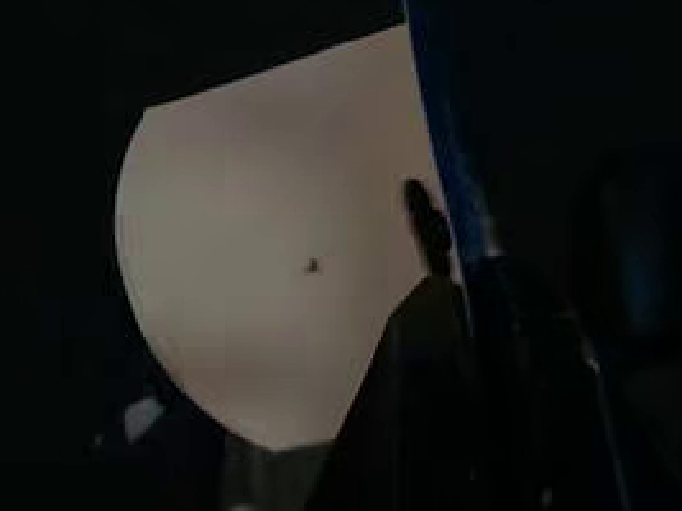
What distance separates the surface at (x=604, y=93) from the camera?
Answer:
582 mm
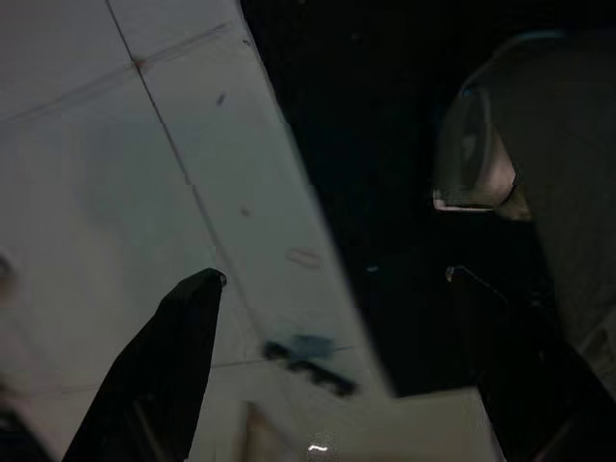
What distance separates the surface at (x=237, y=302) from the camera?
Answer:
708 mm
